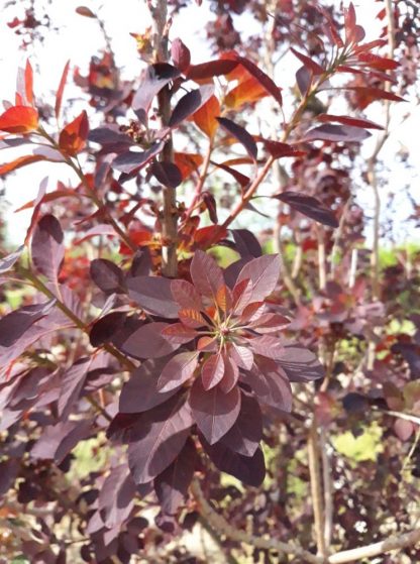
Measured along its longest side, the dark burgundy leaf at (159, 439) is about 8.1 cm.
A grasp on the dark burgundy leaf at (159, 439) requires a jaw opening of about 4.6 cm.
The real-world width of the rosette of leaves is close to 15.2 cm.
